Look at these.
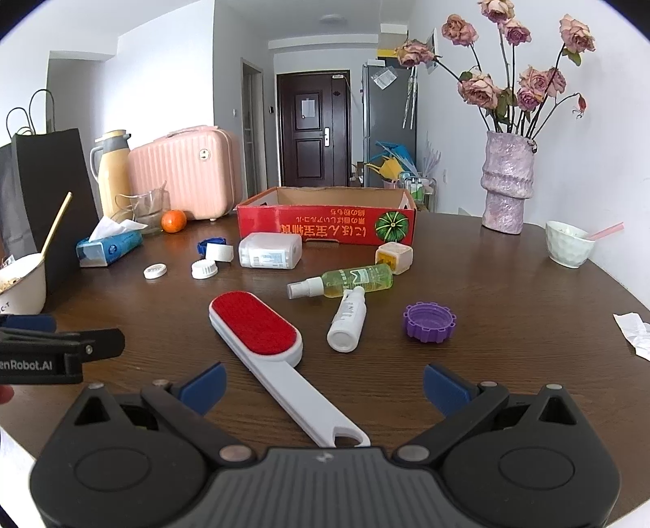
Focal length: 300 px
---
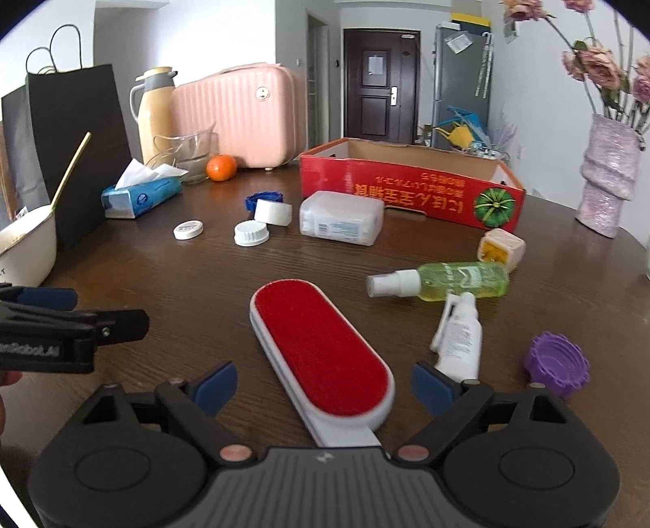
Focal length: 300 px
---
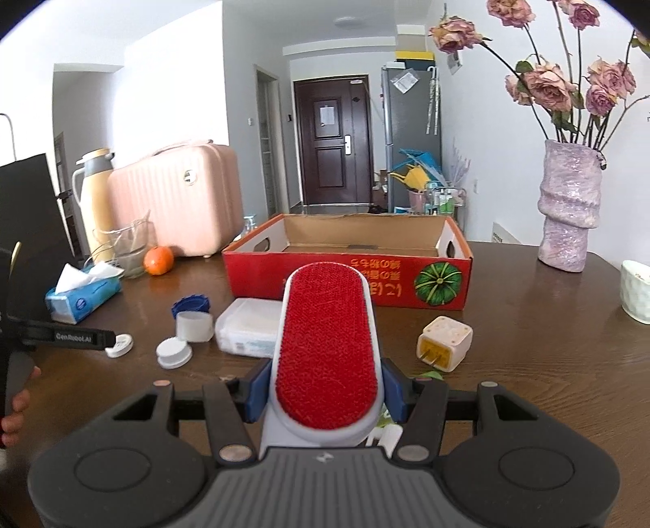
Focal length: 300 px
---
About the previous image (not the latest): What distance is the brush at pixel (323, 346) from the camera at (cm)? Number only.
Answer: 17.1
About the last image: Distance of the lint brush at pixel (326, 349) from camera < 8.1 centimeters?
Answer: no
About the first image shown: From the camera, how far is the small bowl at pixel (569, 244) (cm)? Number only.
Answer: 41.7
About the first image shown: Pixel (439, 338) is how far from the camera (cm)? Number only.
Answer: 26.9
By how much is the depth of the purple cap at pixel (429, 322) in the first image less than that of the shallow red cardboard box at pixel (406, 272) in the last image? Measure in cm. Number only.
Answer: 5.7
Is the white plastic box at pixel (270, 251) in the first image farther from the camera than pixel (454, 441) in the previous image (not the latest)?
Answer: yes
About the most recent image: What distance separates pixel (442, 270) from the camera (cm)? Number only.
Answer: 32.9
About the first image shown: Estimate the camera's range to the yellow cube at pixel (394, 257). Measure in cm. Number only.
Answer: 40.3
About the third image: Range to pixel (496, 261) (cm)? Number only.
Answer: 48.7
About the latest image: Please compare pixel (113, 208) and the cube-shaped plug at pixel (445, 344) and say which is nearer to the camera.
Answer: cube-shaped plug at pixel (445, 344)
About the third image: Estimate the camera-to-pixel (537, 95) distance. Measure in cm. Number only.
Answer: 26.2
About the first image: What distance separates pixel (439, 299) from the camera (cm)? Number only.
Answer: 35.5
